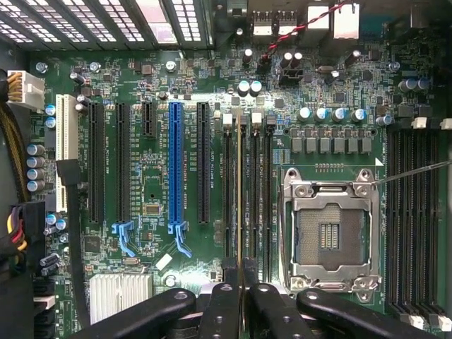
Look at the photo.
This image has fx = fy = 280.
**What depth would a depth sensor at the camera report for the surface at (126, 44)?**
That's 8.1 inches.

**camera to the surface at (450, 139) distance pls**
8.4 inches or so.

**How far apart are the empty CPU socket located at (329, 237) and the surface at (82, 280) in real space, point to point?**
About 7.5 inches.

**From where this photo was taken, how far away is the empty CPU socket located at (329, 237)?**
Roughly 8.3 inches.

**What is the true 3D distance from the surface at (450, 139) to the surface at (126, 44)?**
~10.1 inches

